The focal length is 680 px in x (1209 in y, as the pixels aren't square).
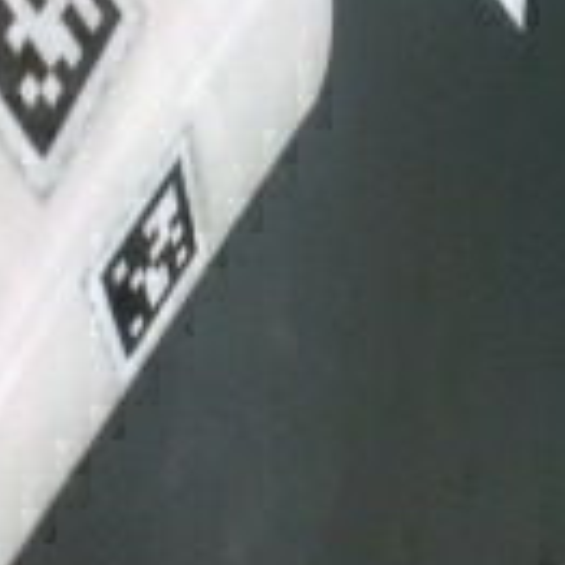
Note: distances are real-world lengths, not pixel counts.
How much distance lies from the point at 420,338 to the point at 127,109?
0.640 ft

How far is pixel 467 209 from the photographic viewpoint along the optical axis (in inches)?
12.59

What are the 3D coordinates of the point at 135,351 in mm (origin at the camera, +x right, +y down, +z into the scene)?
(-31, 8, 140)

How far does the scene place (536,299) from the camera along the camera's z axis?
1.166ft

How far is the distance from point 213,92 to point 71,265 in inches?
1.31

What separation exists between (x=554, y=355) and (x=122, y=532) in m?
0.25

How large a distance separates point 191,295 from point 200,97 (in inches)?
3.60

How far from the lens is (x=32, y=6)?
11.4 centimetres

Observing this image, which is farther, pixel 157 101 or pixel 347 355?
pixel 347 355

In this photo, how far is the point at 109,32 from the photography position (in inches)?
4.65

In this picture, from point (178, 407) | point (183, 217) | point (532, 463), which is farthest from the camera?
point (532, 463)

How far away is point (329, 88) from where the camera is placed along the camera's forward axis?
0.26m

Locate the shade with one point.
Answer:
(6, 209)

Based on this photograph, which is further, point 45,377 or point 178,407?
point 178,407

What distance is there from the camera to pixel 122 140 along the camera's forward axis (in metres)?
0.12

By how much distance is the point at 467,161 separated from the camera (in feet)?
1.05

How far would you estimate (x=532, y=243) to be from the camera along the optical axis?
356 millimetres

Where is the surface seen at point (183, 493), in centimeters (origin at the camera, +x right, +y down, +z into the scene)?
(-3.1, 3.7, 21.1)
